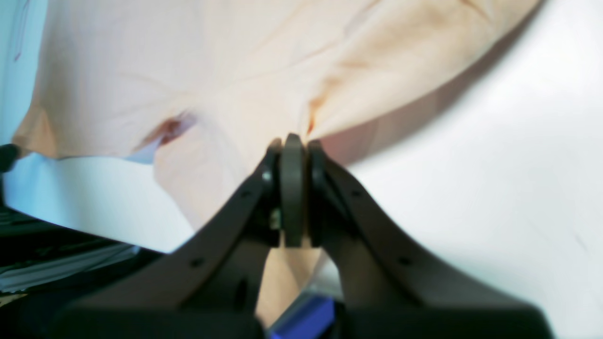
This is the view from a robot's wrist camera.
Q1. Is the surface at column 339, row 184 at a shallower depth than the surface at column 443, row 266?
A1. no

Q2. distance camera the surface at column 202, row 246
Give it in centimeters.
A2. 6.3

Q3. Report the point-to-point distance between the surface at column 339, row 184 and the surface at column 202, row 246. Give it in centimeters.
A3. 4.6

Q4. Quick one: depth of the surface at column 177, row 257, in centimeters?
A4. 6.0

